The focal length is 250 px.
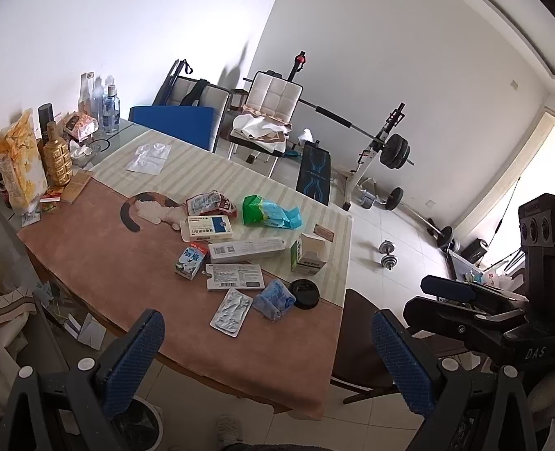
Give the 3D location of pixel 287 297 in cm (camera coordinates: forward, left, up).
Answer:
(58.9, -2.4, -17.3)

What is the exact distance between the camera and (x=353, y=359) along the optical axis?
88.5cm

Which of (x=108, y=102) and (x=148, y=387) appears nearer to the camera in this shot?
(x=108, y=102)

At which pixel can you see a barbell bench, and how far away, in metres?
(379, 140), 2.003 metres

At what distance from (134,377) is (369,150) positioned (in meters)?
2.375

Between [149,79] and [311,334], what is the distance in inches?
52.31

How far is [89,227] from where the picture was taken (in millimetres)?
529

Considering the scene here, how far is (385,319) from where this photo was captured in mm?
99

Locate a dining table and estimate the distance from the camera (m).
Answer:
[109, 254], 0.512 m

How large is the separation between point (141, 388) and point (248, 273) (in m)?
0.824

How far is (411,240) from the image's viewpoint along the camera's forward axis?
2365mm

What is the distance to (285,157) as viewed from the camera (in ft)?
8.206

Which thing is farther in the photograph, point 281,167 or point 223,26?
point 281,167

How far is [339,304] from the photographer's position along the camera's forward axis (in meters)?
0.661

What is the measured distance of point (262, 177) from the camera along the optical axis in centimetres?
91.8

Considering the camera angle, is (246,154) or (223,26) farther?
(246,154)

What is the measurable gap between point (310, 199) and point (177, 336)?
660mm

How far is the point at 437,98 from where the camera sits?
1.796 metres

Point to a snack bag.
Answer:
[19,160]

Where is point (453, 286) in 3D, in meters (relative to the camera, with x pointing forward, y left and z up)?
(0.188, -0.165, -0.054)
